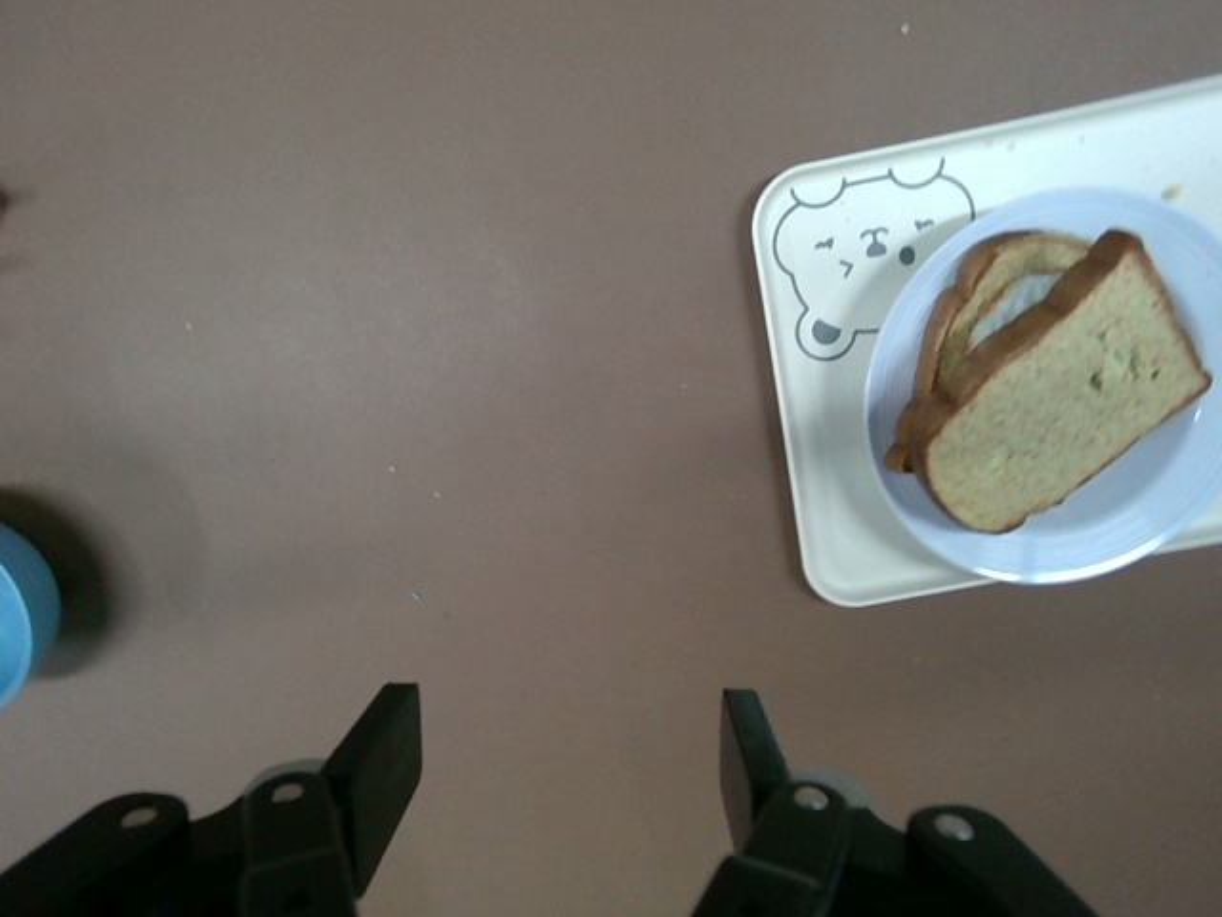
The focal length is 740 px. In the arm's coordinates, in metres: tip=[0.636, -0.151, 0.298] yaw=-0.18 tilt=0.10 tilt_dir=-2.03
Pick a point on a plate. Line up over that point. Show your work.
Plate: at (1165, 482)
Going straight down, the gripper lands at: (613, 478)
Gap right in the image ≈ 0.336 m
Gap up in the image ≈ -0.006 m
Image right, in the arm's axes = (cos(yaw), sin(yaw)) = (cos(-0.18), sin(-0.18)) = (0.984, -0.179)
Image up, in the arm's axes = (-sin(yaw), cos(yaw)) = (0.179, 0.984)
Move = gap right × image right + gap up × image up = 0.336 × (0.984, -0.179) + (-0.006) × (0.179, 0.984) = (0.330, -0.066) m
Goal = tip + move = (0.636, -0.151) + (0.330, -0.066) = (0.966, -0.217) m
Distance to move = √(0.330² + (-0.066)²) = 0.337 m
Lined up before moving (within 0.02 m)? 0.337 ≥ 0.02, so no
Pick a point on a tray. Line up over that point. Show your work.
Tray: at (842, 228)
Going straight down, the gripper lands at: (613, 478)
Gap right in the image ≈ 0.135 m
Gap up in the image ≈ 0.146 m
Image right, in the arm's axes = (cos(yaw), sin(yaw)) = (cos(-0.18), sin(-0.18)) = (0.984, -0.179)
Image up, in the arm's axes = (-sin(yaw), cos(yaw)) = (0.179, 0.984)
Move = gap right × image right + gap up × image up = 0.135 × (0.984, -0.179) + 0.146 × (0.179, 0.984) = (0.159, 0.119) m
Goal = tip + move = (0.636, -0.151) + (0.159, 0.119) = (0.795, -0.032) m
Distance to move = √(0.159² + 0.119²) = 0.199 m
Lined up before moving (within 0.02 m)? 0.199 ≥ 0.02, so no
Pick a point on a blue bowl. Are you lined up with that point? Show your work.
Blue bowl: at (27, 583)
Going straight down, the gripper lands at: (613, 478)
Gap right in the image ≈ -0.349 m
Gap up in the image ≈ -0.050 m
Image right, in the arm's axes = (cos(yaw), sin(yaw)) = (cos(-0.18), sin(-0.18)) = (0.984, -0.179)
Image up, in the arm's axes = (-sin(yaw), cos(yaw)) = (0.179, 0.984)
Move = gap right × image right + gap up × image up = -0.349 × (0.984, -0.179) + (-0.050) × (0.179, 0.984) = (-0.352, 0.013) m
Goal = tip + move = (0.636, -0.151) + (-0.352, 0.013) = (0.284, -0.138) m
Distance to move = √((-0.352)² + 0.013²) = 0.352 m
Lined up (within 0.02 m)? 0.352 ≥ 0.02, so no
